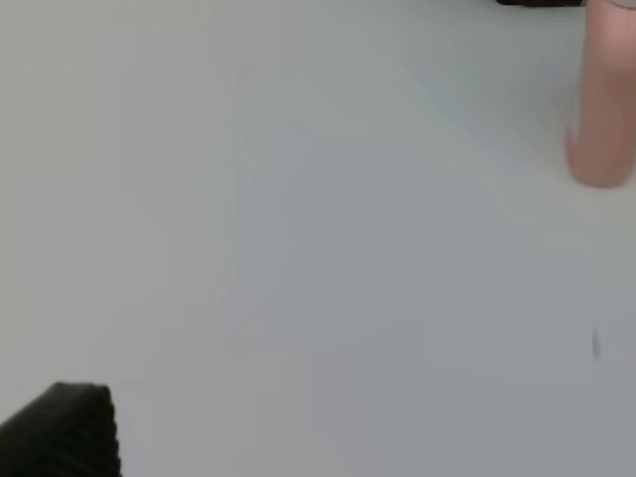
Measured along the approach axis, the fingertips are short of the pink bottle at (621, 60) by 28.6 cm.
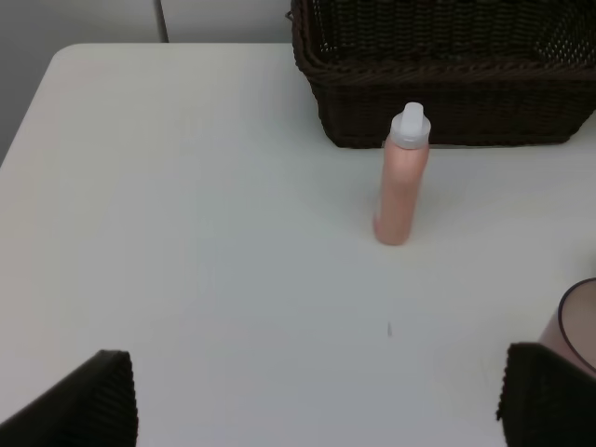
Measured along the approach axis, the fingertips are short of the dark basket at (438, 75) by 36.8 cm.
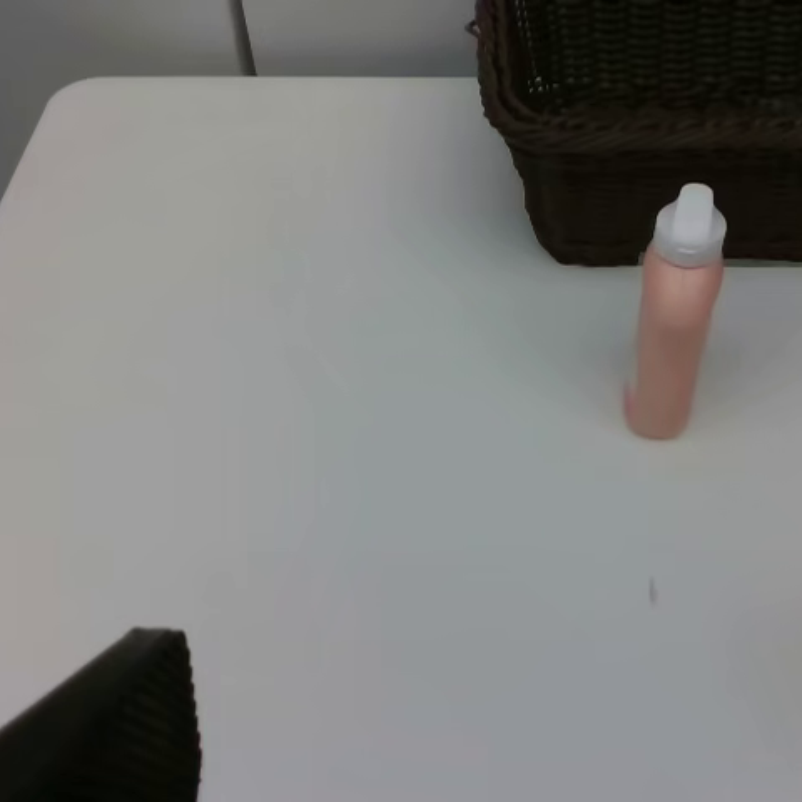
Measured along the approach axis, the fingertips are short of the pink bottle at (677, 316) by 28.6 cm.
